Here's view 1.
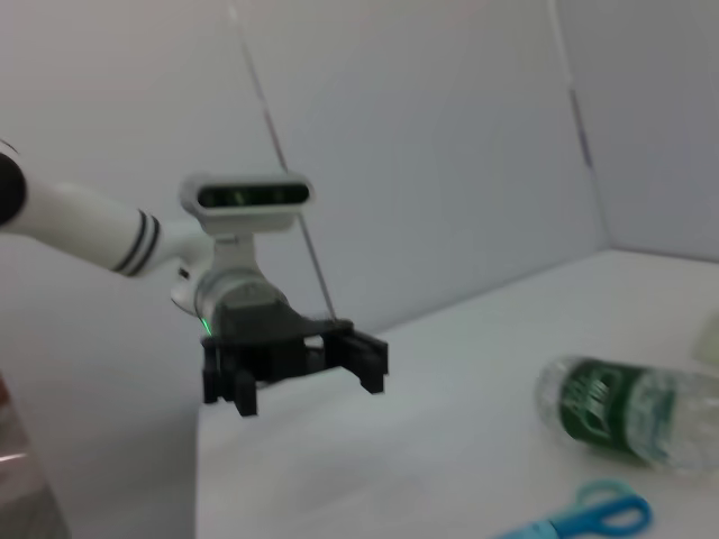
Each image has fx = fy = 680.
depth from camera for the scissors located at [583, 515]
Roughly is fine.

43 cm

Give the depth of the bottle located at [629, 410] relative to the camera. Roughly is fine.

44 cm

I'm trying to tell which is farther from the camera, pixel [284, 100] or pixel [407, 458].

pixel [284, 100]

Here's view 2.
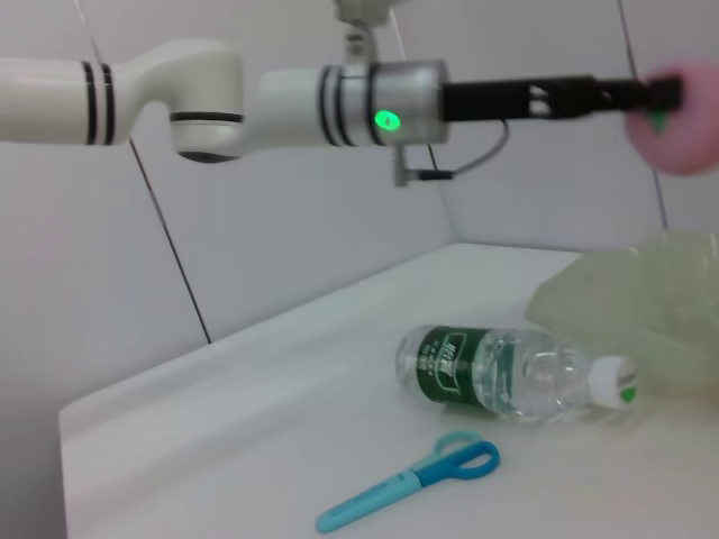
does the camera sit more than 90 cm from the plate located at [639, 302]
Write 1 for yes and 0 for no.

0

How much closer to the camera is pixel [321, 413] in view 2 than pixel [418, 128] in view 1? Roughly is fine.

30 cm

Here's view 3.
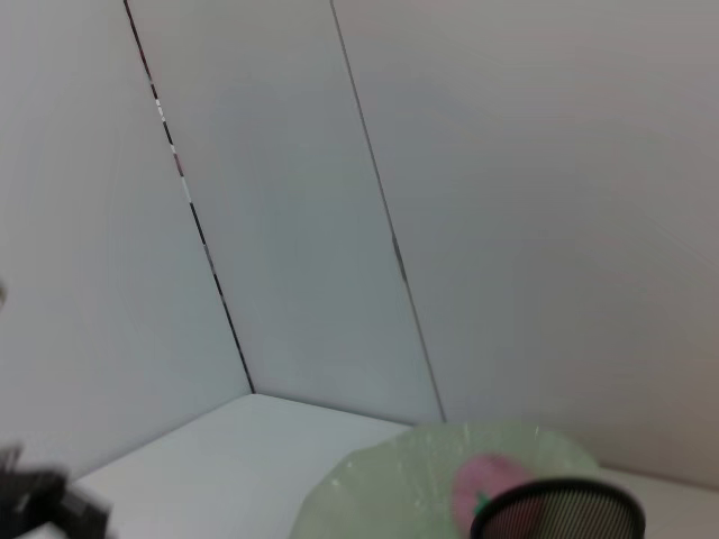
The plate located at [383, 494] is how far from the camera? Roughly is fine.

57 cm

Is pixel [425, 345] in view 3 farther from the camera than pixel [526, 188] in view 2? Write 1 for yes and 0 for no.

0

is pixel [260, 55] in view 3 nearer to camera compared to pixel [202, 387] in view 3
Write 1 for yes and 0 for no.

1

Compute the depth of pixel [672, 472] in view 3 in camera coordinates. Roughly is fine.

52 cm

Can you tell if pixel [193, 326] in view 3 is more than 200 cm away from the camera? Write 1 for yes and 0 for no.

0

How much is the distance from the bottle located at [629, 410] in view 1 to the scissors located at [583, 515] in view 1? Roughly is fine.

7 cm

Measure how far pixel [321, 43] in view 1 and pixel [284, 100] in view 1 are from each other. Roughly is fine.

8 cm

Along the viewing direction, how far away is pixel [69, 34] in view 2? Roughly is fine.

82 cm

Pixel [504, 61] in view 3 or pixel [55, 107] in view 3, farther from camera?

pixel [55, 107] in view 3

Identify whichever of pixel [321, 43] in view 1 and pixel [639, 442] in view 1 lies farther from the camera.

pixel [321, 43] in view 1

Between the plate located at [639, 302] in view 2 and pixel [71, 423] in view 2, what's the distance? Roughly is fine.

61 cm

